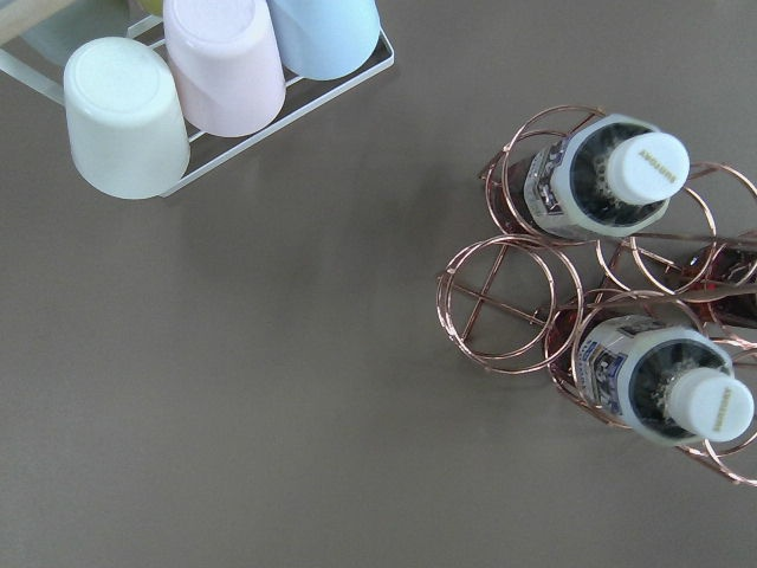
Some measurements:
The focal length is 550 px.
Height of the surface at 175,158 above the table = 10.6 cm
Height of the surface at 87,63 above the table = 16.2 cm
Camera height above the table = 45.7 cm
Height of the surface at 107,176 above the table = 11.7 cm
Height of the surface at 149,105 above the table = 15.2 cm
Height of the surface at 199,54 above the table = 14.5 cm
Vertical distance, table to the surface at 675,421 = 16.8 cm
